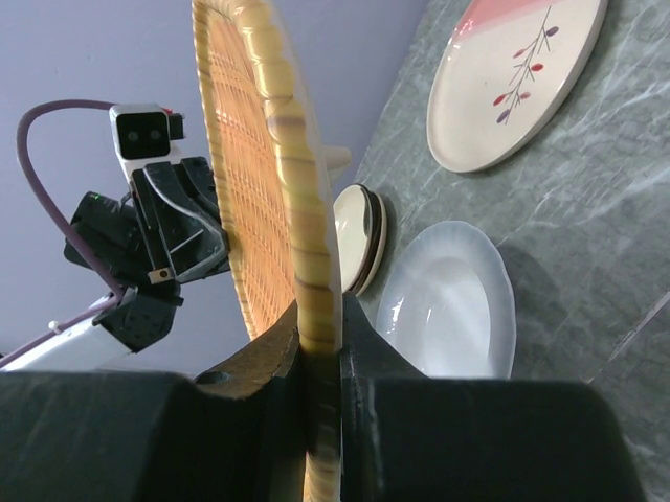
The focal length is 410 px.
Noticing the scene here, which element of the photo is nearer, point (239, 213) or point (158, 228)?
point (239, 213)

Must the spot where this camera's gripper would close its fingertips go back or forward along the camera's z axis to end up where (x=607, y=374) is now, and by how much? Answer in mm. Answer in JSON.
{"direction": "forward", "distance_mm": 72}

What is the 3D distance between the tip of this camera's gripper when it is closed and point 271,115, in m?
0.078

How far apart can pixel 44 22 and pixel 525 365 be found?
2.270 feet

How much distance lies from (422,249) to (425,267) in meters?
0.016

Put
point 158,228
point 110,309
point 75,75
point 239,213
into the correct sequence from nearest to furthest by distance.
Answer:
point 239,213 < point 158,228 < point 110,309 < point 75,75

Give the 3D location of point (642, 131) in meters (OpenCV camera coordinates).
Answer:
(0.173, -0.068, 0.234)

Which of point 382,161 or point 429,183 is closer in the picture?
point 429,183

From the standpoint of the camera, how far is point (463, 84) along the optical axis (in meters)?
0.414

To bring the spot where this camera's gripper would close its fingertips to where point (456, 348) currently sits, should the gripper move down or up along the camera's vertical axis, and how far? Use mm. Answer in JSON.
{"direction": "down", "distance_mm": 62}

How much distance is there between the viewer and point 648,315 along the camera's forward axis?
8.22 inches

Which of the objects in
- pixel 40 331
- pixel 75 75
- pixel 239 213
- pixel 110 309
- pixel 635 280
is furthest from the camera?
pixel 40 331

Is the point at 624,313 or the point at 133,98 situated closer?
the point at 624,313

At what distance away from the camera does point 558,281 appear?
10.44 inches

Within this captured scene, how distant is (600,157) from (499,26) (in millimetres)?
192

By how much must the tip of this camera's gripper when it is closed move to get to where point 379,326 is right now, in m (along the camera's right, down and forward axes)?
(0.041, 0.058, 0.254)

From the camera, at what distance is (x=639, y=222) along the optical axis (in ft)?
0.735

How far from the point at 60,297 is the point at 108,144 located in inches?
12.31

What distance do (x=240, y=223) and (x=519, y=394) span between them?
0.812 ft

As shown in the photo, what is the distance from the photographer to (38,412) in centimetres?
3.2

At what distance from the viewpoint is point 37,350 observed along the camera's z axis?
1.457ft

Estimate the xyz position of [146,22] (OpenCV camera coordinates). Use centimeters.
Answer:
(-27.0, -31.1, 55.7)

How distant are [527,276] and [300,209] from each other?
0.815 ft

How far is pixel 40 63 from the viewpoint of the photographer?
55.9 centimetres

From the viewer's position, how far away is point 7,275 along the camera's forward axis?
0.703 meters

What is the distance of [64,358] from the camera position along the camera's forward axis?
438mm

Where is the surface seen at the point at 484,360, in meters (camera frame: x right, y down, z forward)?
(0.103, 0.081, 0.297)
